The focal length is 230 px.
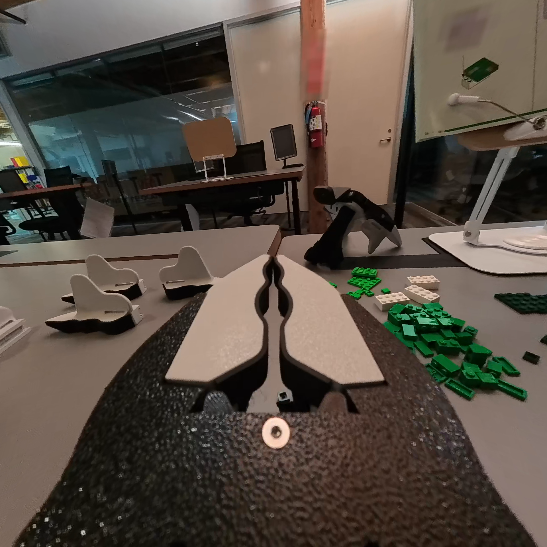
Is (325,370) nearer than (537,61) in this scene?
Yes

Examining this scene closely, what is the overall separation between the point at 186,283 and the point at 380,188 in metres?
3.893

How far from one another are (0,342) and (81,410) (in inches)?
6.15

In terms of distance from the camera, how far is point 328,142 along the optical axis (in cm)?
330.5

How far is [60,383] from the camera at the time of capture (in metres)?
0.177

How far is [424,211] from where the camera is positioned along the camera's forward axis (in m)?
3.006

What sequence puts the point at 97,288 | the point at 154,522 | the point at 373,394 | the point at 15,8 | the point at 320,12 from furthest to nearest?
the point at 15,8 → the point at 320,12 → the point at 97,288 → the point at 373,394 → the point at 154,522

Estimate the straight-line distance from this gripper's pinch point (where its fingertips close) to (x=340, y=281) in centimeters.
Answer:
20.5

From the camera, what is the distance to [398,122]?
3.079 m

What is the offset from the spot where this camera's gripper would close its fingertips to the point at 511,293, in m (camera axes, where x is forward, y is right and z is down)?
(0.108, 0.261, 0.031)

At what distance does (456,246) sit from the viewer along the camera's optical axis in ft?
1.239

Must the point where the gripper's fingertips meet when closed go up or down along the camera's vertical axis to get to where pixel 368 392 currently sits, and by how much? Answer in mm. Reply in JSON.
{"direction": "down", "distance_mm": 41}

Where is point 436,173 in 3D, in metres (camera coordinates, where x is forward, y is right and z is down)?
(3.008, 2.130, -1.305)

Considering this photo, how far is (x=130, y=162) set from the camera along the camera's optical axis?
3969 millimetres

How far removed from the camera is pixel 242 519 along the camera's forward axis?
39mm

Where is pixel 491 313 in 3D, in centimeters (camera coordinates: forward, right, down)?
(23.5, 22.3, 4.1)

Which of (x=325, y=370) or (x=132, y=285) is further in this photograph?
(x=132, y=285)

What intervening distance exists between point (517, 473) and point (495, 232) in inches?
16.41

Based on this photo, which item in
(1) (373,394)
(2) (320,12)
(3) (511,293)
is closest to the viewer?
(1) (373,394)

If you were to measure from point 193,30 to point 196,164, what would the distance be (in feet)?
6.241

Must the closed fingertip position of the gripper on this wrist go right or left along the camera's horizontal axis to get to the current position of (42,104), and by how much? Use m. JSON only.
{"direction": "left", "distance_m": 3.756}

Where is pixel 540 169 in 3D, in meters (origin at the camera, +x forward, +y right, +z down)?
(2.473, 2.872, -1.125)

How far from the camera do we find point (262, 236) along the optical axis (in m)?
0.463

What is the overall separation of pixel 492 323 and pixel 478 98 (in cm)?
23.1

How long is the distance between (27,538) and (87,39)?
16.869 feet

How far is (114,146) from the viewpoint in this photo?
3.873 meters

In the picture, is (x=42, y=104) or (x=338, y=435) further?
(x=42, y=104)
